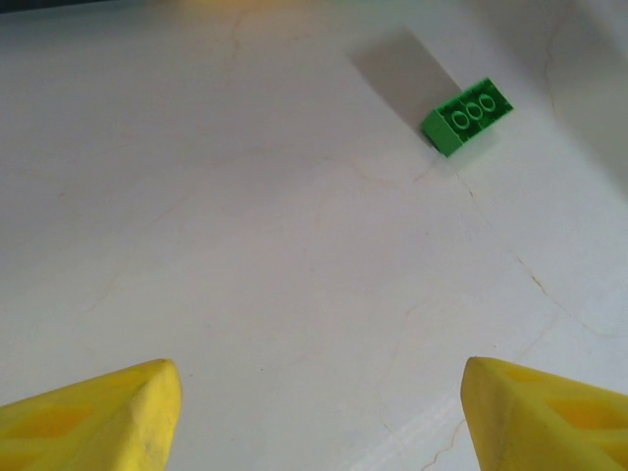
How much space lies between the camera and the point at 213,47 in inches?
9.85

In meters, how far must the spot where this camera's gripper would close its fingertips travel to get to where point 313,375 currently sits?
0.115

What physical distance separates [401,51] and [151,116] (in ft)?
0.637

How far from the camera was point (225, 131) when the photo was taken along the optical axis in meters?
0.233

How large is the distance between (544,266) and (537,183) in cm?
6.6

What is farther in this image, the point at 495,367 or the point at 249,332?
the point at 249,332

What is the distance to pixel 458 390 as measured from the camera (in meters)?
0.222

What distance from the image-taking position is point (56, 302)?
0.587 ft

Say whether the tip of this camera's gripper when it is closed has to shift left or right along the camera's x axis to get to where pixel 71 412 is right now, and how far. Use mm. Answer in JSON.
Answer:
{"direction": "left", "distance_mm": 47}

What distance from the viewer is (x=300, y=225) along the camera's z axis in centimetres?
22.7

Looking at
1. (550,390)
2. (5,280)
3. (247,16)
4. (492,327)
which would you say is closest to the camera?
(550,390)

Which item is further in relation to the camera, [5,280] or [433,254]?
[433,254]

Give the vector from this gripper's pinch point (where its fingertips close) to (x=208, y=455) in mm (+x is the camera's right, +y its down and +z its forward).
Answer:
(-51, 67, 83)

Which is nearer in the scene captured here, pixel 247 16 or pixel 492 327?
pixel 492 327

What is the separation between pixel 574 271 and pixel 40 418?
316 mm

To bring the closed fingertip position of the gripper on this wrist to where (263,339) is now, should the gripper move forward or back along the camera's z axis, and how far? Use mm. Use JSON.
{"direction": "forward", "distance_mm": 107}

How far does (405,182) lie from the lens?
259 mm

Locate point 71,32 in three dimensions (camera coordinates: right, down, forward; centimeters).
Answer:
(-14.4, -11.9, 22.5)

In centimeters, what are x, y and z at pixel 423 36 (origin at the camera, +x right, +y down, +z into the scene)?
(8.9, -16.1, 31.2)

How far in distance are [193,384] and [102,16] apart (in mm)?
224

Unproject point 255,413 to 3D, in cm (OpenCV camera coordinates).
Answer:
(-2.9, 8.7, 18.8)

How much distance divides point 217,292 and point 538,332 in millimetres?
206

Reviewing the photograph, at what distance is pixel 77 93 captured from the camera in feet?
0.703

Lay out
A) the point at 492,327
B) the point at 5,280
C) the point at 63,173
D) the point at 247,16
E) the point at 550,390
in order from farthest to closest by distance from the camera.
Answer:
1. the point at 247,16
2. the point at 492,327
3. the point at 63,173
4. the point at 5,280
5. the point at 550,390

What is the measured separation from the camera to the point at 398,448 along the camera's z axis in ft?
0.663

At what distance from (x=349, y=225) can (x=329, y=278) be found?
37 mm

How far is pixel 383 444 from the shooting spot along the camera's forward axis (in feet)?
0.658
